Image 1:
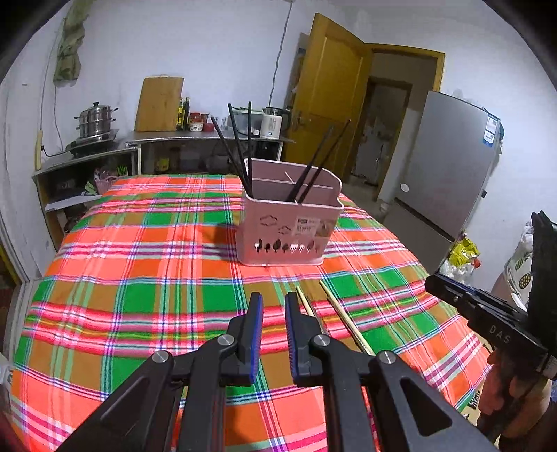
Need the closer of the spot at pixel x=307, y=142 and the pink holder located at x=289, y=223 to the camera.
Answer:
the pink holder located at x=289, y=223
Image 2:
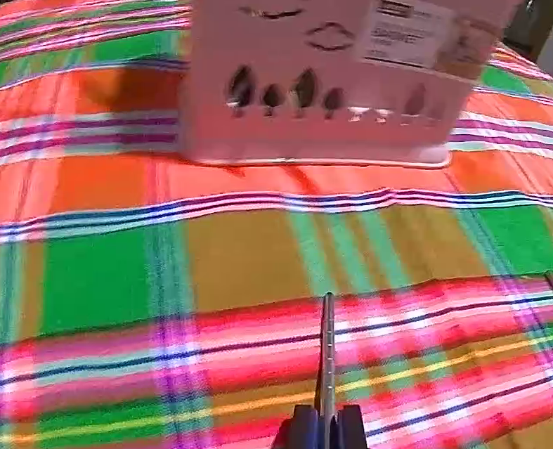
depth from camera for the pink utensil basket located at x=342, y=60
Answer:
178 millimeters
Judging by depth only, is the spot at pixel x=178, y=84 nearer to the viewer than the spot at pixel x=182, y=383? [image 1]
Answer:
no
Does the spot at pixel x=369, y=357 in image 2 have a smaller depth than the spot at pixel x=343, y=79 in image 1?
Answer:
yes
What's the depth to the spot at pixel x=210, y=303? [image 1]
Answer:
255 millimeters
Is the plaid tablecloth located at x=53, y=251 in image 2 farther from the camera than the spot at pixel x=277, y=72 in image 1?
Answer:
no
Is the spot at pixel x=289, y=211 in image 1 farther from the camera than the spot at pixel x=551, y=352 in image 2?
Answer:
yes
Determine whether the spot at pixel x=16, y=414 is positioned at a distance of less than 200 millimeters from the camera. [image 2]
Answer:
yes
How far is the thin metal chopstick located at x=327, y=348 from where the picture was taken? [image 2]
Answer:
135 millimeters
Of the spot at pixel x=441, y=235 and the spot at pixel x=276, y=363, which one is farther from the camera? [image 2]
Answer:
the spot at pixel x=441, y=235
